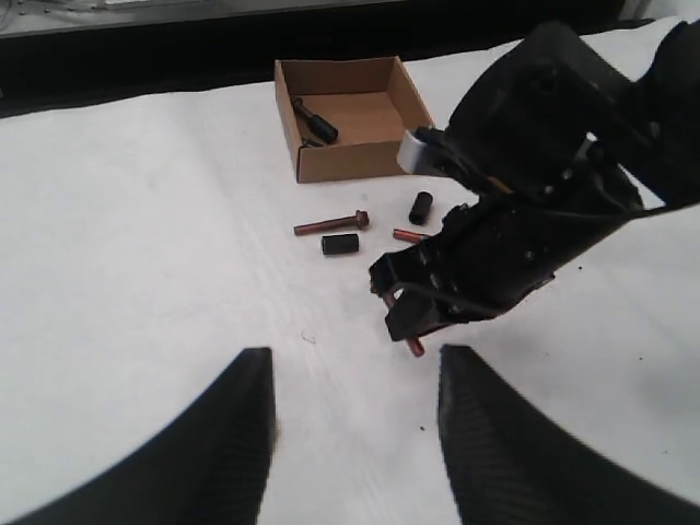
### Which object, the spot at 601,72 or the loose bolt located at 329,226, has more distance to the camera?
The loose bolt located at 329,226.

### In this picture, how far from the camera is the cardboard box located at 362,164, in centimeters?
Around 55.7 centimeters.

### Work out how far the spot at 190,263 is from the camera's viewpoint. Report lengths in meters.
Around 0.477 meters.

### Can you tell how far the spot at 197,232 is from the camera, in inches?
Around 19.7 inches.

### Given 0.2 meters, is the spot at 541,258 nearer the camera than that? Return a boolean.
False

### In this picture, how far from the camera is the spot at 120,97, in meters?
Around 0.626 meters.

